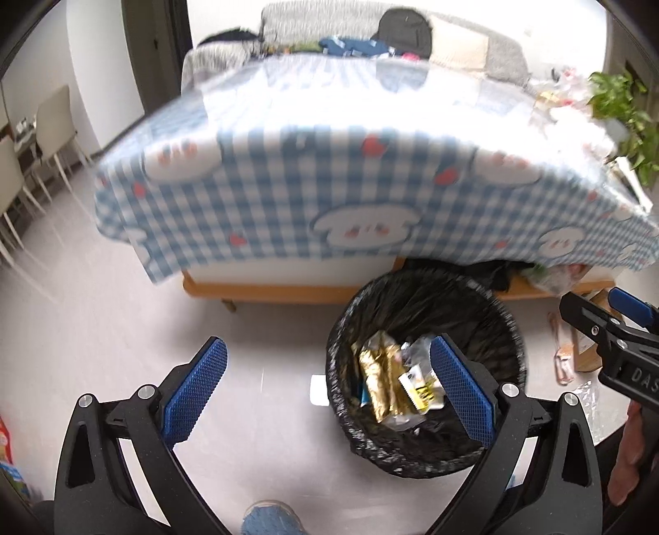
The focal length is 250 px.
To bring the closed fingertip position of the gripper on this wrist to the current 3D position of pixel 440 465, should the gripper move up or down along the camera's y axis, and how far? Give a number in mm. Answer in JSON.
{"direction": "down", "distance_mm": 178}

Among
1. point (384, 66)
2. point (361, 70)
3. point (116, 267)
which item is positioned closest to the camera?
point (361, 70)

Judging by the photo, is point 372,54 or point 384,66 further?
point 372,54

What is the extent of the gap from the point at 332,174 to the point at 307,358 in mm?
427

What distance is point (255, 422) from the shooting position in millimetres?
455

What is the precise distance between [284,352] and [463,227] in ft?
1.471

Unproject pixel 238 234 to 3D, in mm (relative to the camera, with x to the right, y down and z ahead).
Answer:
(-109, -44, 297)

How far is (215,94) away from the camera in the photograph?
325 millimetres

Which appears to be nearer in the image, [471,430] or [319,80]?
[471,430]

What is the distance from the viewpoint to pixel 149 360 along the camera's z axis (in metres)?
0.516

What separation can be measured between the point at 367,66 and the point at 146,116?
3.042 meters

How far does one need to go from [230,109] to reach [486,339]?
0.493 meters

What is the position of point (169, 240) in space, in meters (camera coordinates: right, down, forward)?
(-0.213, -0.041, 0.295)

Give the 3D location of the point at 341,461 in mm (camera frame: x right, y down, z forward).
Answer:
(29, 391, 409)

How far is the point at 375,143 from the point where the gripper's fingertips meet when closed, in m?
0.168

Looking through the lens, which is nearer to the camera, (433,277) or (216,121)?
(216,121)

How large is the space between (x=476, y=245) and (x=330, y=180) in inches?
8.53

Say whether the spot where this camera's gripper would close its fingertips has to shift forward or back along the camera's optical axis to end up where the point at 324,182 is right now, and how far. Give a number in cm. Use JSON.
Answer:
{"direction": "forward", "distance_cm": 10.7}

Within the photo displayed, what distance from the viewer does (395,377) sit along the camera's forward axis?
386 millimetres

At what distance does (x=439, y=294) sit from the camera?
368 mm

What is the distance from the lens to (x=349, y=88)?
290 millimetres

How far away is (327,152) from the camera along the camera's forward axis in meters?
0.209

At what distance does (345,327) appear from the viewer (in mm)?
307

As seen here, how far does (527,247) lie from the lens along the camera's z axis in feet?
0.991

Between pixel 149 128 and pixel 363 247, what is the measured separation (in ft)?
1.178

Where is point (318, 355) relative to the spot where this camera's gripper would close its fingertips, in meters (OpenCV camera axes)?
(-0.018, 0.157, 0.414)

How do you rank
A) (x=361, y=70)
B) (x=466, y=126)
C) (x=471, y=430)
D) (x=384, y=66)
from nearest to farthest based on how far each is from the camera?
1. (x=471, y=430)
2. (x=466, y=126)
3. (x=361, y=70)
4. (x=384, y=66)
